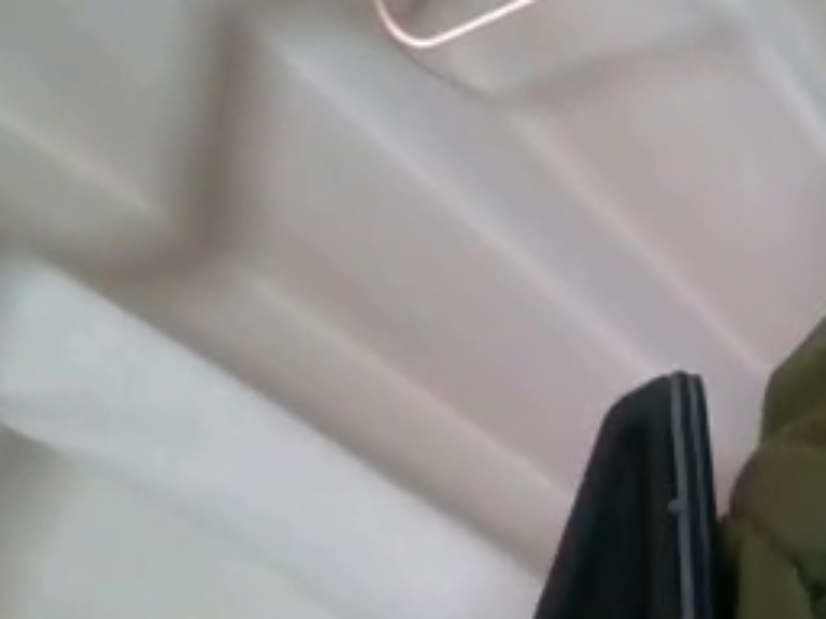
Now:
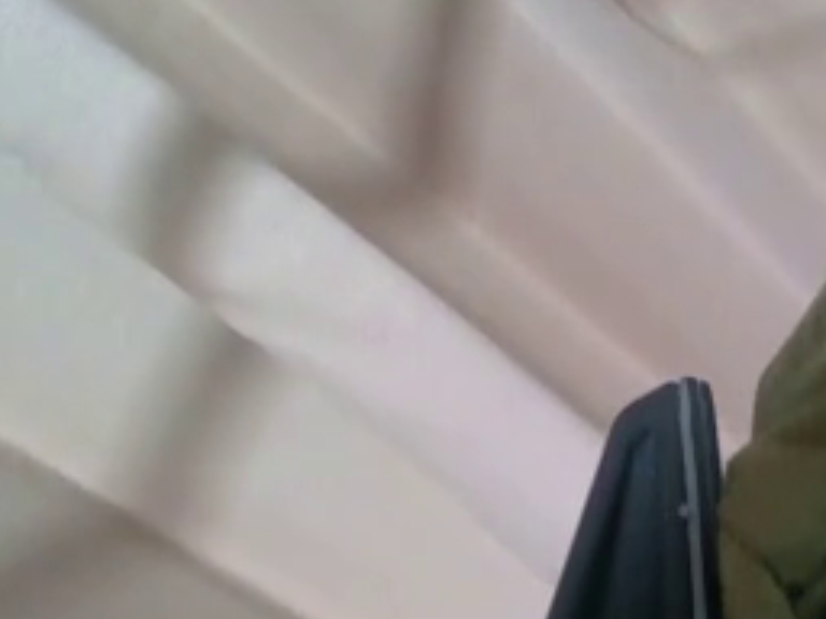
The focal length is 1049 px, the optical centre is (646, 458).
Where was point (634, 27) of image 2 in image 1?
[415, 71]
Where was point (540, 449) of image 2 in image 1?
[363, 521]
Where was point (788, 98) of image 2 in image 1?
[576, 137]
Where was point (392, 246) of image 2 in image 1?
[184, 320]
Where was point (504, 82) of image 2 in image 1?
[290, 142]
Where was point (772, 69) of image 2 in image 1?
[559, 110]
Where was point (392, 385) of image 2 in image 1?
[198, 464]
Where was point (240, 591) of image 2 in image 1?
out of view
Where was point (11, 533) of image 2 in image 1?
out of view
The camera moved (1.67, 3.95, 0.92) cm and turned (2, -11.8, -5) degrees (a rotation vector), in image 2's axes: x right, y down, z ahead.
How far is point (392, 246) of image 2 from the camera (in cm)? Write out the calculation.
In image 1: (184, 320)
Lens distortion: small
Corrected for the turn = (184, 320) rotated by (-2, 11.8, 5) degrees = (436, 337)
Shift in y = 337 - 246 = 91 px
Pixels from centre = 337 - 458 = -121 px
Depth = (focal length * move down - pixels from centre * move ahead) / shift = (1049 * 3.95 - (-121) * 0.92) / 91 = (4143.55 - (-111.32)) / 91 = 4254.87 / 91 = 46.8 cm
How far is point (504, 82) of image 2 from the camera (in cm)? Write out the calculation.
In image 1: (290, 142)
Lens distortion: small
Corrected for the turn = (290, 142) rotated by (-2, 11.8, 5) degrees = (546, 175)
Shift in y = 175 - 82 = 93 px
Pixels from centre = 175 - 458 = -283 px
Depth = (focal length * move down - pixels from centre * move ahead) / shift = (1049 * 3.95 - (-283) * 0.92) / 93 = (4143.55 - (-260.36)) / 93 = 4403.91 / 93 = 47.4 cm
